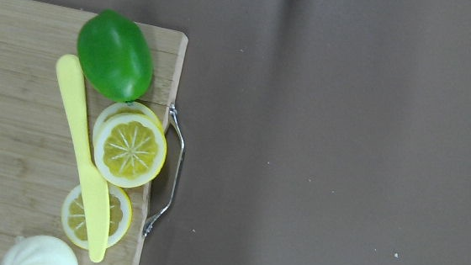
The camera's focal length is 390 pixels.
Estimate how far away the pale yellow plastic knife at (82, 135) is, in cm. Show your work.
Physical size ≈ 17.0 cm
Opposite edges: (68, 55), (104, 254)
Size in the image = √((104 - 68)² + (254 - 55)²) = 202 px
Distance from the camera = focal length · physical size / size in the image = 390 · 17.0 / 202 = 32.8 cm
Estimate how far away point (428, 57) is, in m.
0.347
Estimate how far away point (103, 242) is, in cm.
32.2
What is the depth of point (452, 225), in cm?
34.1
